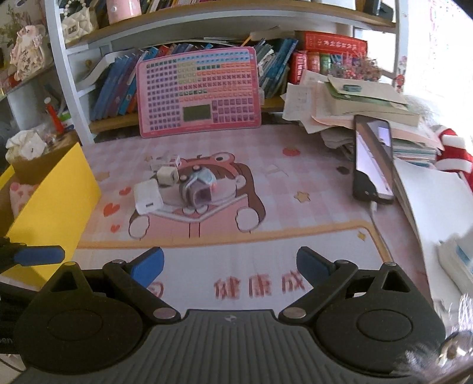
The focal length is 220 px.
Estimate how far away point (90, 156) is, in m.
0.52
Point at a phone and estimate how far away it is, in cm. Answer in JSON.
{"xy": [373, 156], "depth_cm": 31.1}
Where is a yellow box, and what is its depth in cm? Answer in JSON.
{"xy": [56, 201], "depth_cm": 25.2}
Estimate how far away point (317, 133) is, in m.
0.50
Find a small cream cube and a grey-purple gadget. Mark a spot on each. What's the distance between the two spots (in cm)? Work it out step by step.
Small cream cube: at (167, 176), depth: about 37.3 cm
Grey-purple gadget: at (197, 189), depth: about 31.7 cm
Gap across the image: about 6.7 cm
Depth gap = 37.3 - 31.7 = 5.6 cm
Distance = sqrt(gap across the image^2 + depth gap^2) = sqrt(6.7^2 + 5.6^2) = 8.7 cm
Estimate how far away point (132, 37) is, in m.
0.60
